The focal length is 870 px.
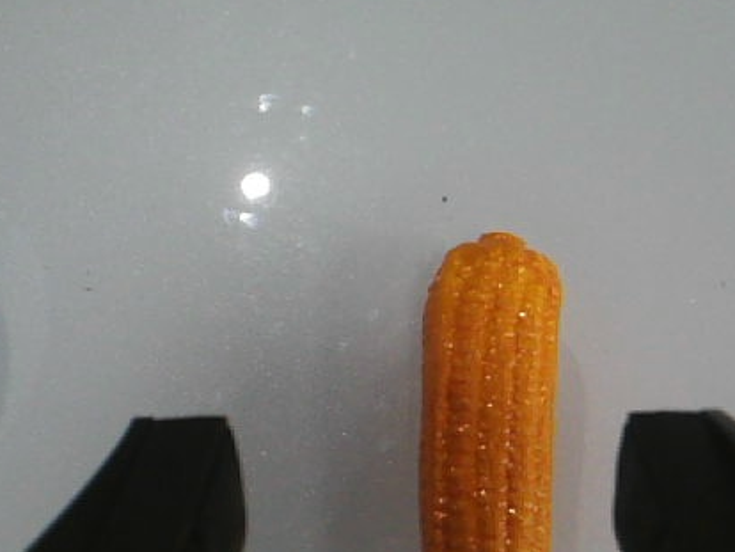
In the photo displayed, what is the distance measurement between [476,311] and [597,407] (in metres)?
0.065

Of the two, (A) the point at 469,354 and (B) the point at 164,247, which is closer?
(A) the point at 469,354

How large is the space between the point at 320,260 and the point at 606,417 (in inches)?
4.75

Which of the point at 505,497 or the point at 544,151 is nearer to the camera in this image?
the point at 505,497

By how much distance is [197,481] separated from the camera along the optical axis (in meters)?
0.100

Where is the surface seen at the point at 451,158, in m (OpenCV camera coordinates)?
(0.034, -0.048, 0.353)

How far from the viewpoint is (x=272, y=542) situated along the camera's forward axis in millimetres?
296

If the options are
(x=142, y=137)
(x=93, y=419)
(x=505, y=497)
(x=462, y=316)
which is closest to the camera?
(x=505, y=497)

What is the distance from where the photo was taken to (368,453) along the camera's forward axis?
306 mm

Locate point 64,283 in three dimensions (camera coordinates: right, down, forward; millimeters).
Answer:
(-115, 2, 340)

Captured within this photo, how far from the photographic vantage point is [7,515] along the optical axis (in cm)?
30.5

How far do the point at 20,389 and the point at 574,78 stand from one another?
249mm

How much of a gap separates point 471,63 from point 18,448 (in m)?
0.232

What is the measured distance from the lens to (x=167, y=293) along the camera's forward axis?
0.336 meters

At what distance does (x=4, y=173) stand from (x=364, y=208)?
147 millimetres

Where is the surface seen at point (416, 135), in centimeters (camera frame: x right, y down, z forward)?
(2.0, -5.8, 35.9)

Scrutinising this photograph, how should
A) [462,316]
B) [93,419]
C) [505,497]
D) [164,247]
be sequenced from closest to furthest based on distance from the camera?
[505,497], [462,316], [93,419], [164,247]

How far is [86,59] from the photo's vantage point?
1.263 ft

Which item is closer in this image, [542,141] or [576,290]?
[576,290]

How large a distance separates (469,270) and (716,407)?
0.100 m

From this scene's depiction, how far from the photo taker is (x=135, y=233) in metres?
0.347

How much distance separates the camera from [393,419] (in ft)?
1.018

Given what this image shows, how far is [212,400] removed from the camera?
0.317m
